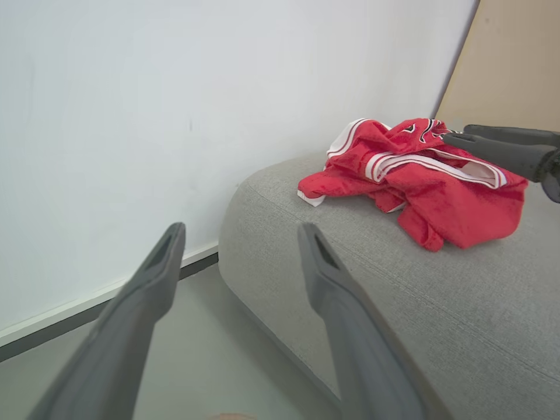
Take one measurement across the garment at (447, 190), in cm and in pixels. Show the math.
True size ≈ 25.9 cm
Edges: (331, 146), (520, 218)
Apparent size = √((520 − 331)² + (218 − 146)²) = 202 px
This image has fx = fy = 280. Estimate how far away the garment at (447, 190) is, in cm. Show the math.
Distance = focal length × true size / apparent size = 280 × 25.9 / 202 = 35.9 cm
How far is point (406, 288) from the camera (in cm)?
33.1
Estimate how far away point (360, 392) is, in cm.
6.3
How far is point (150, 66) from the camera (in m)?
0.443
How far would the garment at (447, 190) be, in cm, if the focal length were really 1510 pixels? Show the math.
Distance = focal length × true size / apparent size = 1510 × 25.9 / 202 = 193.6 cm
